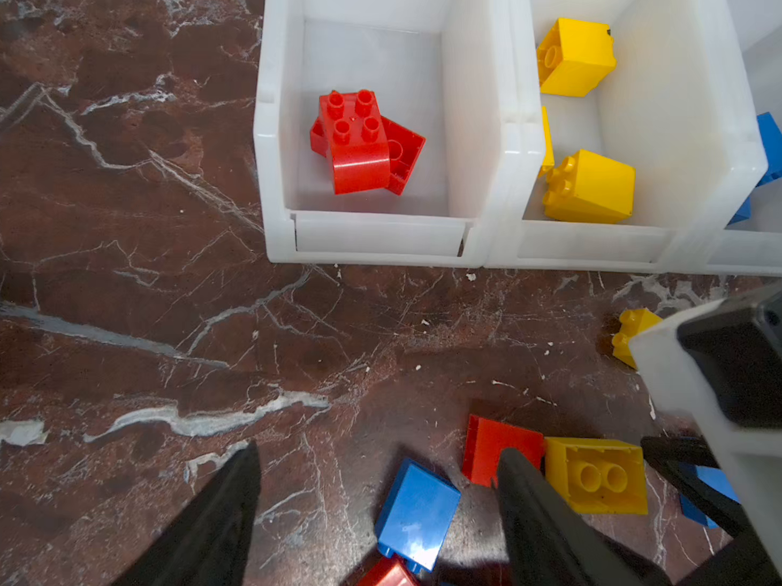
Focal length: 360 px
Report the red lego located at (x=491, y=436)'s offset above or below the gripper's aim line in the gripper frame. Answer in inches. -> down 3.3 in
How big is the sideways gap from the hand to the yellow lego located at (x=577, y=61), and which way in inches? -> right 5.4 in
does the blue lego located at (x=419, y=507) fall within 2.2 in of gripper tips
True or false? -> false
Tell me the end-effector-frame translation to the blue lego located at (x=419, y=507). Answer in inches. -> right 0.9 in, down 4.1 in, forward 2.1 in
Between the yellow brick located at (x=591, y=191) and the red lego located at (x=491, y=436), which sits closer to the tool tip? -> the red lego
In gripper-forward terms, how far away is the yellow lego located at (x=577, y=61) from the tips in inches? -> 8.2 in
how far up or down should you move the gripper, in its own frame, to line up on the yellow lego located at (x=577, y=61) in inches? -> up 3.6 in
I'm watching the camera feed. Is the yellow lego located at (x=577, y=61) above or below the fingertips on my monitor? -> above
